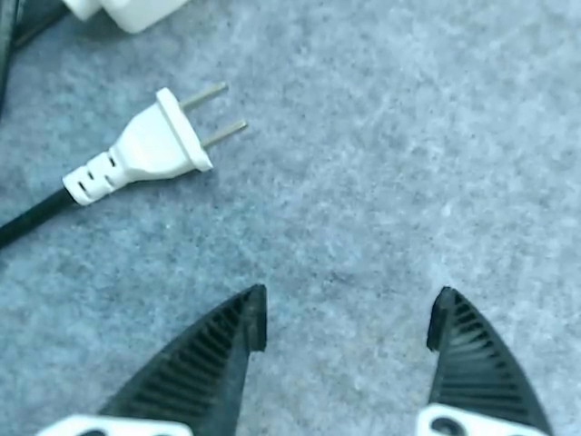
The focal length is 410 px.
From the lens, the loose plug near <150, 146> is about 112 millimetres away.
Looking through the camera, the surface at <105, 356> is about 119 millimetres away.
Relative to the camera, the surface at <327, 162> sits at a depth of 127 millimetres.
The surface at <172, 13> lies at a distance from the surface at <369, 174> of about 77 millimetres.
The surface at <392, 359> has a depth from the camera of 128 millimetres.
